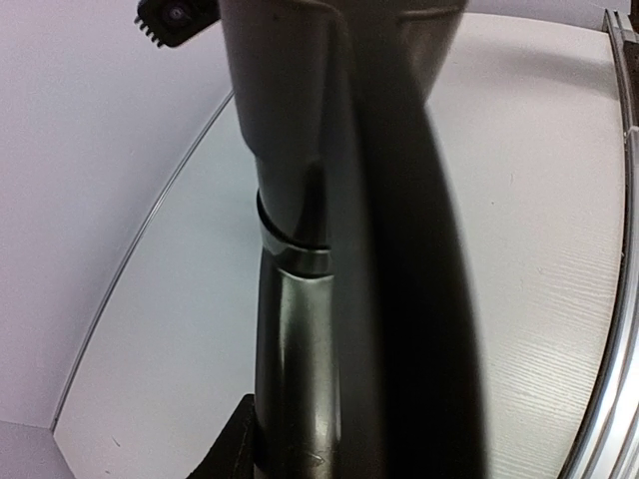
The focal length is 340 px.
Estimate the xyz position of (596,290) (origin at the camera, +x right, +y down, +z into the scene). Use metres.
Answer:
(0.292, 0.059, 0.259)

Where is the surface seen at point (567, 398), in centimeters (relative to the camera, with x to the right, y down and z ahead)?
(24.2, 15.6, 23.0)

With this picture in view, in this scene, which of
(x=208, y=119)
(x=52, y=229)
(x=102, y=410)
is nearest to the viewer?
(x=102, y=410)

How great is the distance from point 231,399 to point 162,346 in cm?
15.0

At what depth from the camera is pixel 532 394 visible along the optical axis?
0.248m

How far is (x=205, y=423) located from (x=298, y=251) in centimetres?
39.8

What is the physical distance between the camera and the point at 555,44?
1.328 feet

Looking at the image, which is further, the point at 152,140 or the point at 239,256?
the point at 152,140

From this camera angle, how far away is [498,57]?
43.9cm

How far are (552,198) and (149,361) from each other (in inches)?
23.01

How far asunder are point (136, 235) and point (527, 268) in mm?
657

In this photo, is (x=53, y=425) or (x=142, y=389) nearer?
(x=142, y=389)

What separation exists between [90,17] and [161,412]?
0.653 metres

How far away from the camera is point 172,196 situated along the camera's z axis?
1.968 ft

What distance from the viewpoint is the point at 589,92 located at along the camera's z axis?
0.348 meters

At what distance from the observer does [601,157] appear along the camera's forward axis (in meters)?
0.308

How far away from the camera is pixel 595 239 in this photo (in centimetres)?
27.9

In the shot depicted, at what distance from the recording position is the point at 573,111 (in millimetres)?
348

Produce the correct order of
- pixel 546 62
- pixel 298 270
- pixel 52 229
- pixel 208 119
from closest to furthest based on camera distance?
pixel 298 270 < pixel 546 62 < pixel 52 229 < pixel 208 119

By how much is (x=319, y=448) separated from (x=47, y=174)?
61.1cm

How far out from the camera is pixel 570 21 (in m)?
0.414

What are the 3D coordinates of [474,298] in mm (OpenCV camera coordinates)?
(167, 67, 315)
